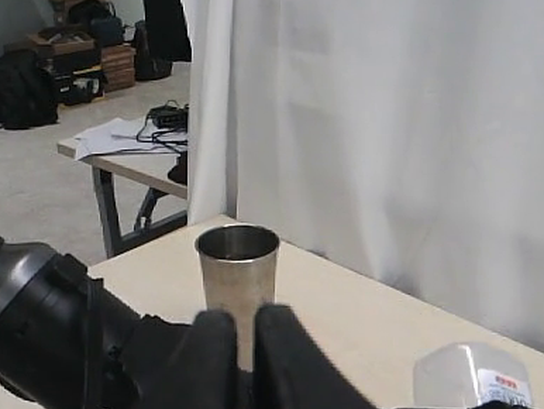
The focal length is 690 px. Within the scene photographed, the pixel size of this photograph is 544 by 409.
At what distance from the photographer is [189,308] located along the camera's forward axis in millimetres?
883

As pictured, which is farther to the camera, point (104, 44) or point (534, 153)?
point (104, 44)

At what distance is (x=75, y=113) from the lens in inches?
165.24

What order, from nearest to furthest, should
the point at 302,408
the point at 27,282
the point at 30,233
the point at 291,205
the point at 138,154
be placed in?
the point at 302,408 < the point at 27,282 < the point at 291,205 < the point at 138,154 < the point at 30,233

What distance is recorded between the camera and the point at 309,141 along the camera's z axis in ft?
3.12

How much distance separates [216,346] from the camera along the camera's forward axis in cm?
9.9

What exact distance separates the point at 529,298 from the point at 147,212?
1.04 meters

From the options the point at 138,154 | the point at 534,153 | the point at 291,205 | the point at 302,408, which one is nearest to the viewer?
the point at 302,408

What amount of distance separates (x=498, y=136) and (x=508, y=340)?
0.781 feet

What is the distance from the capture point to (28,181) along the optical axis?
3.23 meters

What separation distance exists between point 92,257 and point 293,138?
1.75m

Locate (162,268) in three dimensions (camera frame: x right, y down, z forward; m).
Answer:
(-0.155, 0.091, 0.975)

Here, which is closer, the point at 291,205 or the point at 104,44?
the point at 291,205

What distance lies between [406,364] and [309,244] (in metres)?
0.28

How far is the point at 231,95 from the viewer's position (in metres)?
1.04

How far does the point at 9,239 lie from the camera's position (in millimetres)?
2684

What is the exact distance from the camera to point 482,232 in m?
0.82

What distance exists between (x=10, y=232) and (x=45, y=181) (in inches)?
21.37

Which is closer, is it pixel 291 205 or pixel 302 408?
pixel 302 408

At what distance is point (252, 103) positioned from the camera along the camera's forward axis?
1.00 m

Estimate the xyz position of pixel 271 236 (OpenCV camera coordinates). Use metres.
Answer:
(-0.001, 0.034, 0.752)

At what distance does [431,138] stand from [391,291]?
0.702ft

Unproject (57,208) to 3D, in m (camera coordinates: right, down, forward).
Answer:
(-0.929, 0.016, 2.946)
